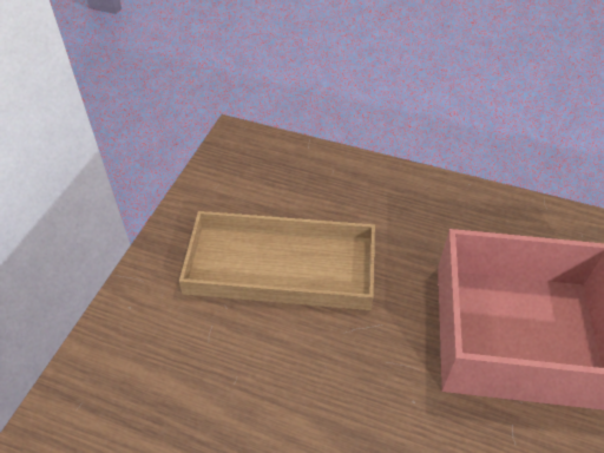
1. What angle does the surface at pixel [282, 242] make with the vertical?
Around 90 deg
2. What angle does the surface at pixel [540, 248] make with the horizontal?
Around 89 deg
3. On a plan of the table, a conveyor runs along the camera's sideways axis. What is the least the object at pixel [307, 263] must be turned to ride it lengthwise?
Around 5 deg
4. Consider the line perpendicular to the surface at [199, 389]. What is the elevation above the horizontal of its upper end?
Around 90 deg
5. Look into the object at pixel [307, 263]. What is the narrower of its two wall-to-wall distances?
Around 11.1 cm
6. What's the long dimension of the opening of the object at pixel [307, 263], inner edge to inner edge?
Around 23.8 cm
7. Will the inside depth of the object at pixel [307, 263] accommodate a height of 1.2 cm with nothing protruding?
Yes
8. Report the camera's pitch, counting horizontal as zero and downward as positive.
Around 50 deg
